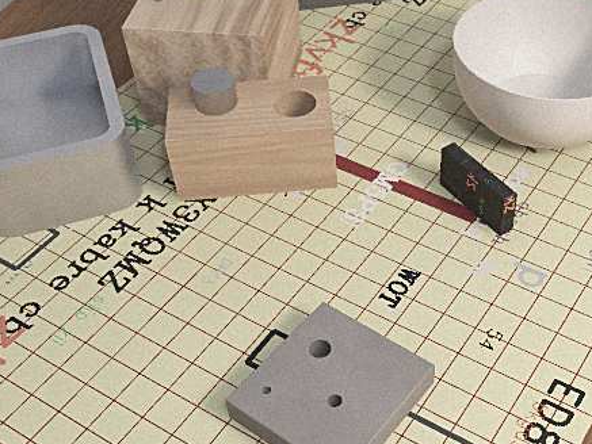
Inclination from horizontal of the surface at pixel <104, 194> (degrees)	90
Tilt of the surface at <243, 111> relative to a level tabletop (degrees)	1
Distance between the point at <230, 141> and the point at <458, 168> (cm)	13
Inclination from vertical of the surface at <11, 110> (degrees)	89
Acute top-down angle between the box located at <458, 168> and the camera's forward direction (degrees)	27
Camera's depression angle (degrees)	45
